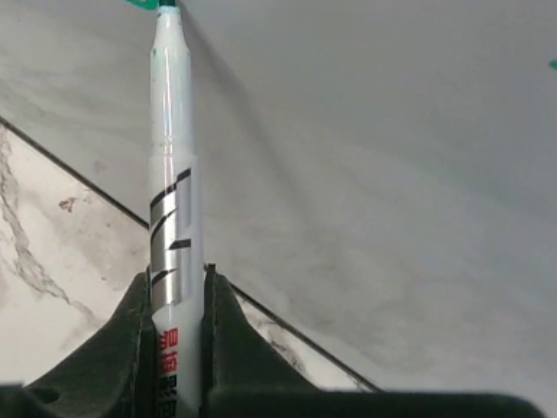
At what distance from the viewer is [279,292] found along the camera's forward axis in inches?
10.50

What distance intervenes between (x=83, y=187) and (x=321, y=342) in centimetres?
13.6

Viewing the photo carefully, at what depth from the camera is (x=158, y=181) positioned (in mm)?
105

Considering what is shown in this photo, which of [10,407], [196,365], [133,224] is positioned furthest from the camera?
[133,224]

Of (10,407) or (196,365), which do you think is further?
(196,365)

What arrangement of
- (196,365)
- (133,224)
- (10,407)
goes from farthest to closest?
1. (133,224)
2. (196,365)
3. (10,407)

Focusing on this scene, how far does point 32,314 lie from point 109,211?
0.07m

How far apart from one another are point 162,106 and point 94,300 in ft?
0.62

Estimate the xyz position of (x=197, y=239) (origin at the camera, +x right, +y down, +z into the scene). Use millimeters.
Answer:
(-15, 6, 106)

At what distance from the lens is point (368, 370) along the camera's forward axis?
10.66 inches

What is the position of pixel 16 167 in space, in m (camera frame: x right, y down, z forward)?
(-0.128, -0.021, 0.266)

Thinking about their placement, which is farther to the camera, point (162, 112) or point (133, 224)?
point (133, 224)

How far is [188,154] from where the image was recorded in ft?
0.35

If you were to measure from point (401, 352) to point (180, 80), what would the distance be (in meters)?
0.20

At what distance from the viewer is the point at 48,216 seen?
267 millimetres

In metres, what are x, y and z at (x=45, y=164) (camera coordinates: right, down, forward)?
(-0.114, -0.022, 0.266)

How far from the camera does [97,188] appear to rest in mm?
267

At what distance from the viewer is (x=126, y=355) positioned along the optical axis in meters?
0.09

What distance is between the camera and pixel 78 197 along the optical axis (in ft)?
0.88

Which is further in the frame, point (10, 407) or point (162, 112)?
point (162, 112)

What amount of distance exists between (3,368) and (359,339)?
0.582 ft

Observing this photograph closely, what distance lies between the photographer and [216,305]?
115 millimetres

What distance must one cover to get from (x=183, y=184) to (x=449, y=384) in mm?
213
